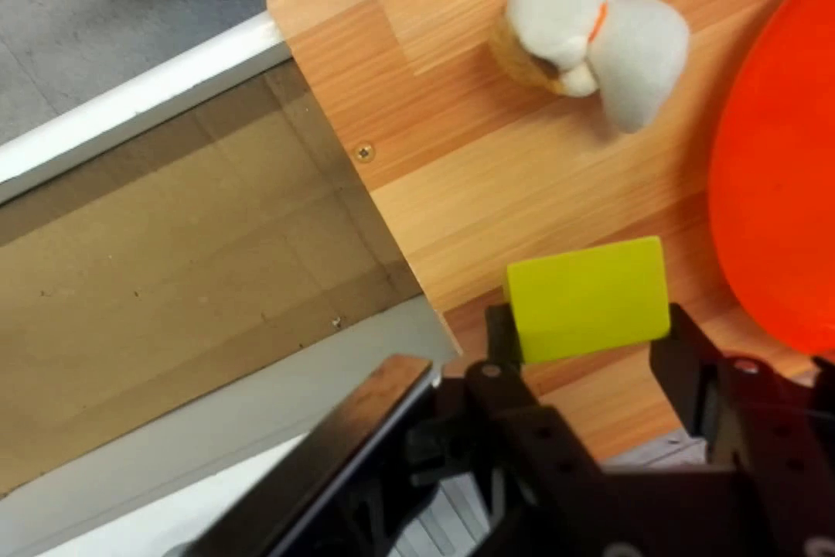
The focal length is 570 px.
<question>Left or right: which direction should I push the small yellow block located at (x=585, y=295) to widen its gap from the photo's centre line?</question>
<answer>right</answer>
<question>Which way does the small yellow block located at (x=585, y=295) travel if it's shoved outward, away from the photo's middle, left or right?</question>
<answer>right</answer>
